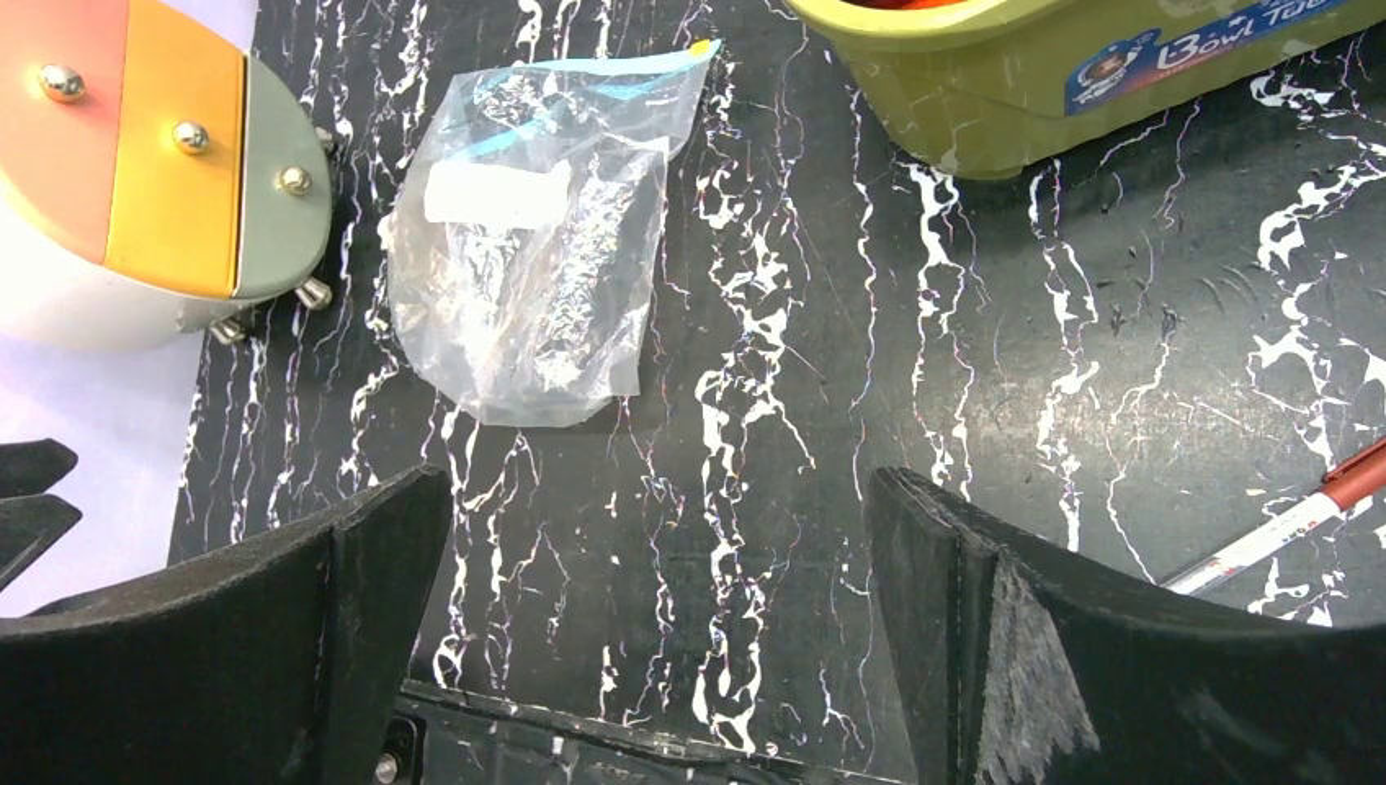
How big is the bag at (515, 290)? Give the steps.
Physical span ≈ 25.2 cm
Endpoints: (484, 424), (569, 61)
Span in the image = √((569 - 484)² + (424 - 61)²) = 373 px
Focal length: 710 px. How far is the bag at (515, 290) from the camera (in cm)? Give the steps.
Distance = focal length · physical span / span in the image = 710 · 25.2 / 373 = 48.0 cm
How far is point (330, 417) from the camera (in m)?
0.593
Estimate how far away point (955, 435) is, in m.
0.364
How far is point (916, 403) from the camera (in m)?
0.376
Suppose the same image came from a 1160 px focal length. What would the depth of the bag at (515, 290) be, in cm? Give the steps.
Distance = focal length · physical span / span in the image = 1160 · 25.2 / 373 = 78.4 cm
